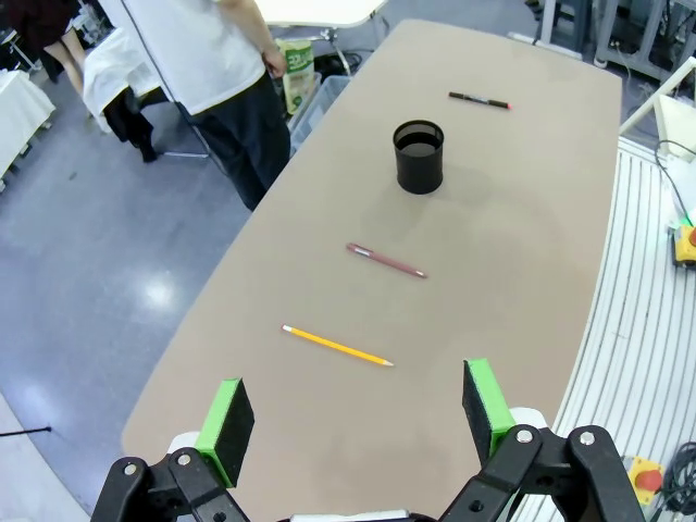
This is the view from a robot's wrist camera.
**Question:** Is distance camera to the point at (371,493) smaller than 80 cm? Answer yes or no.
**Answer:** yes

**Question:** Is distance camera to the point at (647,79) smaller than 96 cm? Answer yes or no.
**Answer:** no

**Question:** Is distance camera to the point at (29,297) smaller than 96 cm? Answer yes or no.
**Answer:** no

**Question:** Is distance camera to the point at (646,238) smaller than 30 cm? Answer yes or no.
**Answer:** no

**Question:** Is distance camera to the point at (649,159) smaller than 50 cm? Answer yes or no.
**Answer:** no

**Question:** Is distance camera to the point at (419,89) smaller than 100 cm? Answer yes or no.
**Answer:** yes

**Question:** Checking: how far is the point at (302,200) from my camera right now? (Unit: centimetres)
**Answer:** about 71.1 cm

